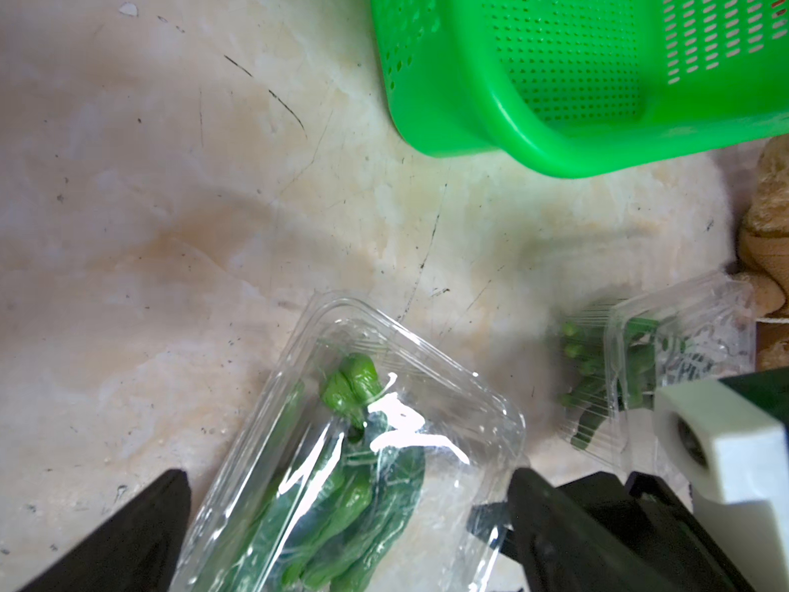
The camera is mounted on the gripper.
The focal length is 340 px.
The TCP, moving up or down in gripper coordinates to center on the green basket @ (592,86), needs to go 10.9 cm up.
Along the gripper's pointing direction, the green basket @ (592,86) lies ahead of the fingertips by 26.9 cm.
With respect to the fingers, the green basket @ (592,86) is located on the right.
